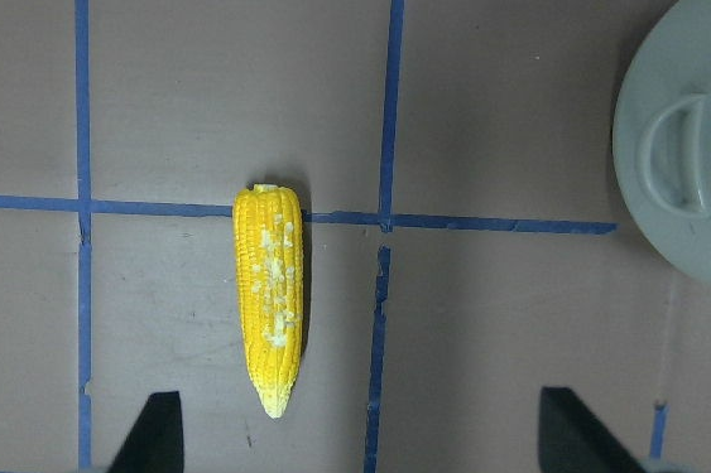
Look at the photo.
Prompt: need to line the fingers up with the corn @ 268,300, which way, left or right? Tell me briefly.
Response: Looks like left.

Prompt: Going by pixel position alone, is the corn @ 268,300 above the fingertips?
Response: Yes.

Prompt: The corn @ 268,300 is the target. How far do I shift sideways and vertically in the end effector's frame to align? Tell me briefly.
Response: The gripper should go 45 mm left and 50 mm down.

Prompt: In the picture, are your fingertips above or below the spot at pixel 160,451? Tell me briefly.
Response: In the picture, the fingertips are above the spot at pixel 160,451.

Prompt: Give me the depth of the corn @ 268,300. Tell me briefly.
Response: I'd say 425 mm.

